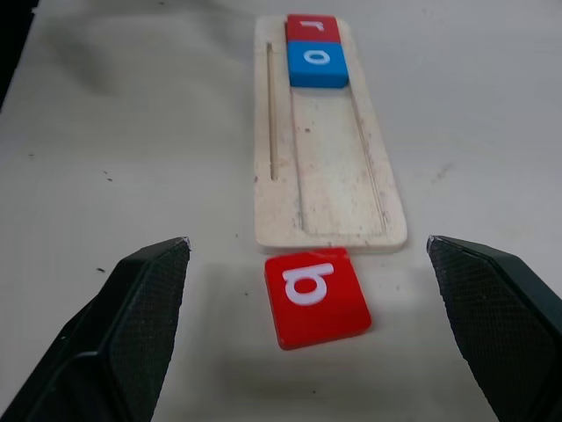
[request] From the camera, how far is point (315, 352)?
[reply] About 11.0 cm
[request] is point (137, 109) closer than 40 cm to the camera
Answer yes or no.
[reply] Yes
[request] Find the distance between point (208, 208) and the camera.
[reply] About 13.9 cm
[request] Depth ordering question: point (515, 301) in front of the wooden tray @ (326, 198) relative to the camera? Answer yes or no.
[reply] Yes
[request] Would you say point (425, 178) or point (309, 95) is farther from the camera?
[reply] Point (309, 95)
